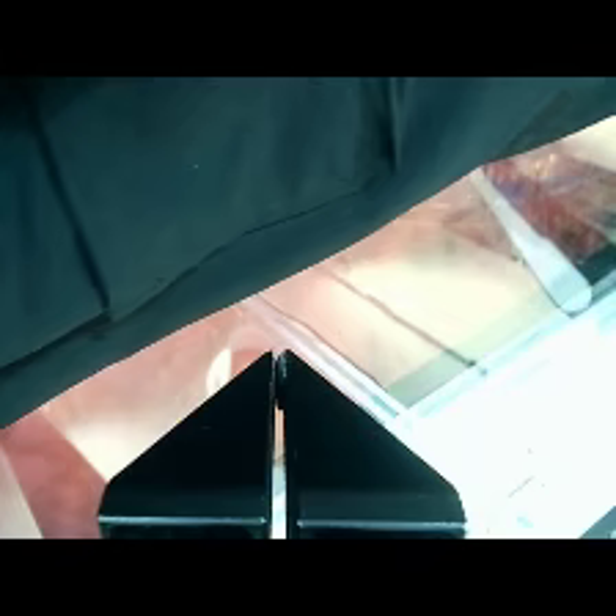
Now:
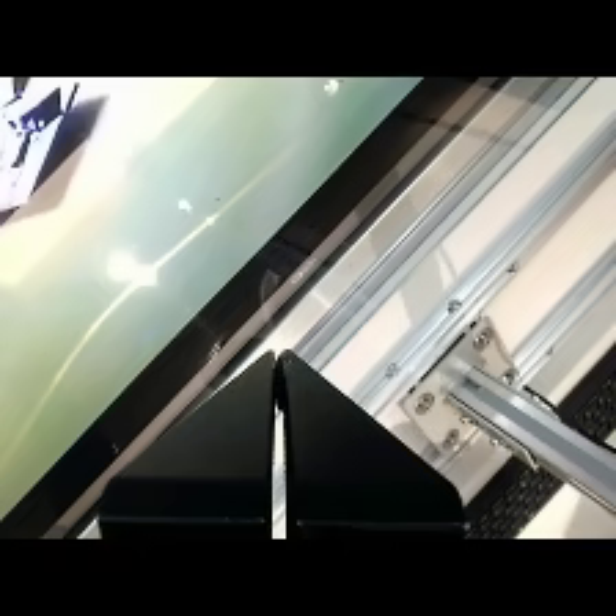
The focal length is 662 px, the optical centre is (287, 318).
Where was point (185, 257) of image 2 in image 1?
[477, 333]
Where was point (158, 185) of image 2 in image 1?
[497, 266]
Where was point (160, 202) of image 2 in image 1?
[491, 280]
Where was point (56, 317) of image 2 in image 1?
[384, 348]
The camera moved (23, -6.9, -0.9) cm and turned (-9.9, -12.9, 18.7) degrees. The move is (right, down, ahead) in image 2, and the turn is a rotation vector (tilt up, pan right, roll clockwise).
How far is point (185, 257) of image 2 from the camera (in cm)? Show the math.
Match in image 1: (477, 333)
Lens distortion: small
Corrected for the turn = (477, 333) rotated by (9.9, 12.9, -18.7) degrees = (630, 119)
Shift in x = 630 − 185 = 445 px
Pixels from centre = 630 − 287 = 343 px
Depth = (focal length × move right − pixels from centre × move ahead) / shift = (662 × 23 − 343 × (-0.9)) / 445 = (15226 − (-308.7)) / 445 = 15534.7 / 445 = 34.9 cm
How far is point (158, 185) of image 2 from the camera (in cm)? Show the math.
Match in image 1: (497, 266)
Lens distortion: small
Corrected for the turn = (497, 266) rotated by (9.9, 12.9, -18.7) degrees = (634, 36)
Shift in x = 634 − 158 = 476 px
Pixels from centre = 634 − 287 = 347 px
Depth = (focal length × move right − pixels from centre × move ahead) / shift = (662 × 23 − 347 × (-0.9)) / 476 = (15226 − (-312.3)) / 476 = 15538.3 / 476 = 32.6 cm
